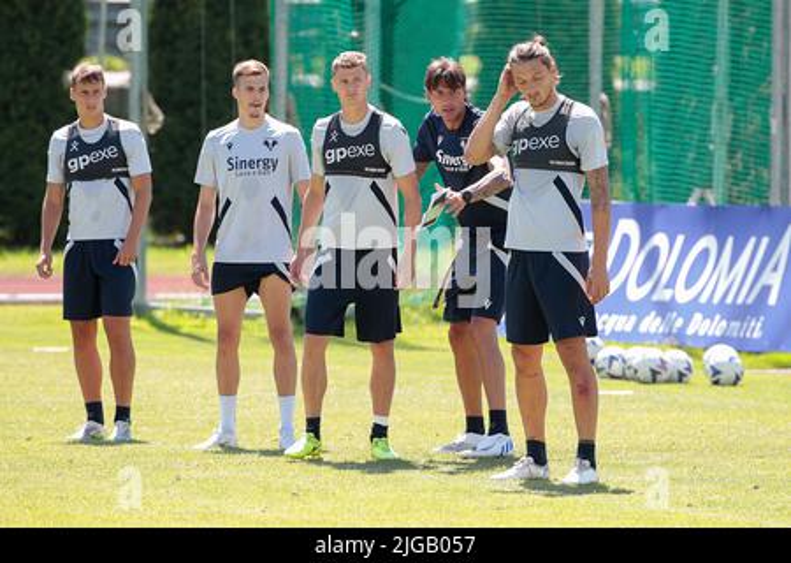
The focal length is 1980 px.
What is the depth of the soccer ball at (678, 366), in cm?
1651.6
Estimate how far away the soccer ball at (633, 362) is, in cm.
1656.2
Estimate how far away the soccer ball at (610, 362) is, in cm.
1678.1
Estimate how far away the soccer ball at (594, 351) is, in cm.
1717.2
